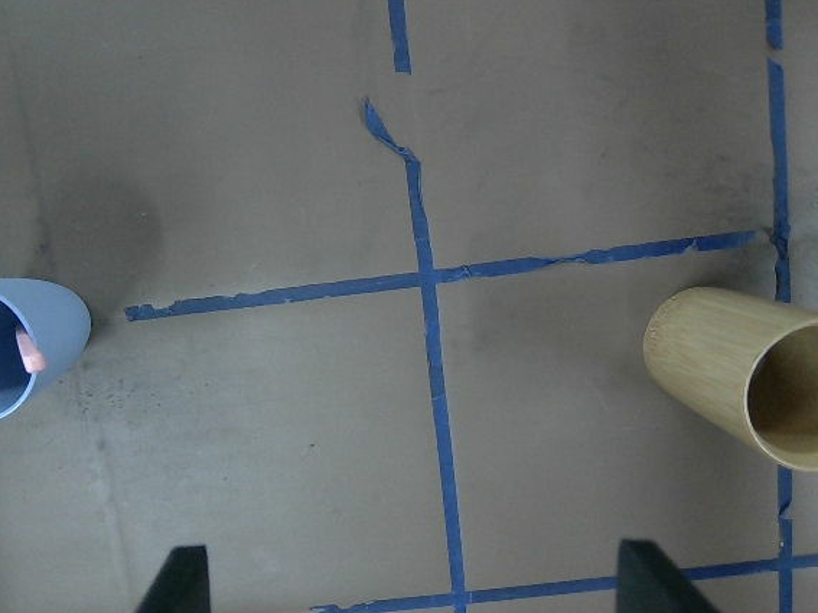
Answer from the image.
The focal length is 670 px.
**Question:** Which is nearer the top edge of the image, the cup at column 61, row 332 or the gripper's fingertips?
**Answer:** the cup at column 61, row 332

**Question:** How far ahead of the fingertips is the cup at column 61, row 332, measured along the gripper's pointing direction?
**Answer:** 24.0 cm

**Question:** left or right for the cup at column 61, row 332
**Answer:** left

